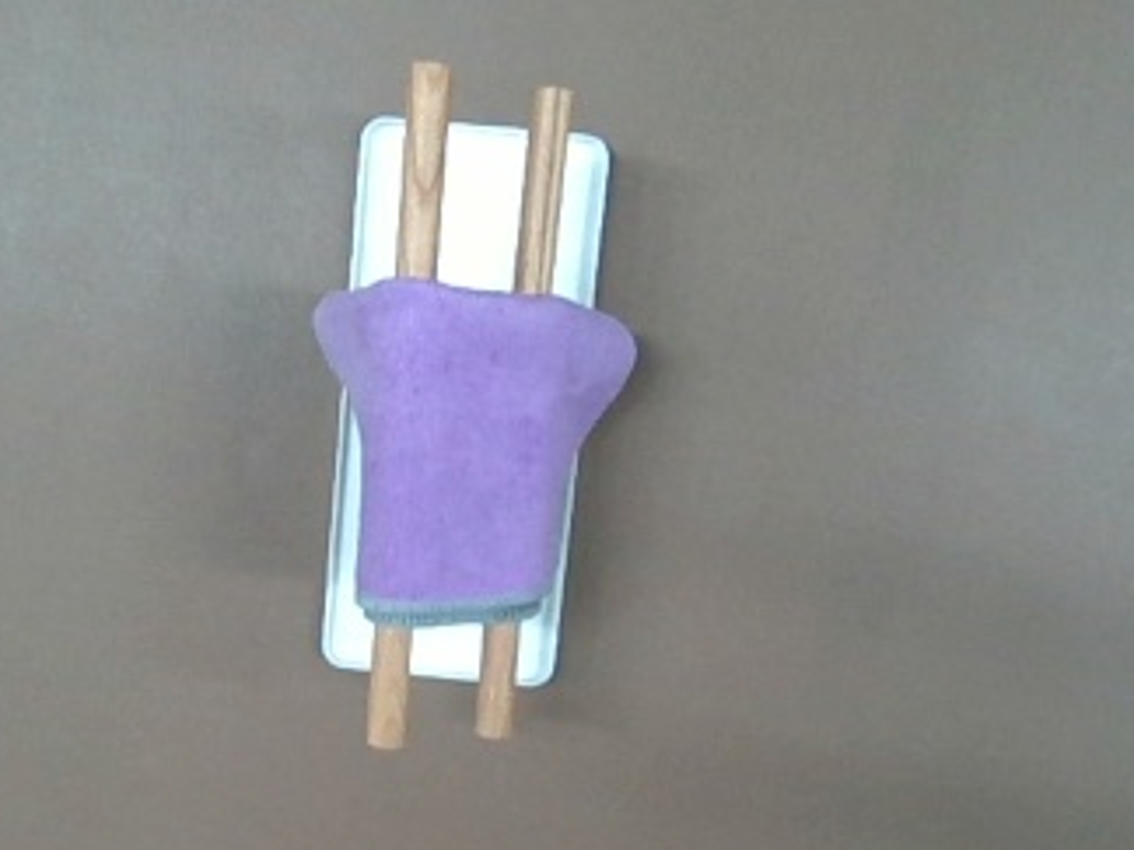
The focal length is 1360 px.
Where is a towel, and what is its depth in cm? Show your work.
Location: (477, 390)
Endpoints: (476, 292), (476, 620)
Apparent size = 620 - 292 = 328 px
Real size ≈ 11.9 cm
Distance from the camera = focal length × real size / apparent size = 1360 × 11.9 / 328 = 49.3 cm
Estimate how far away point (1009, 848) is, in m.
0.634
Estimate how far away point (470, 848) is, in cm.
64.2
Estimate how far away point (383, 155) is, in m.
0.577
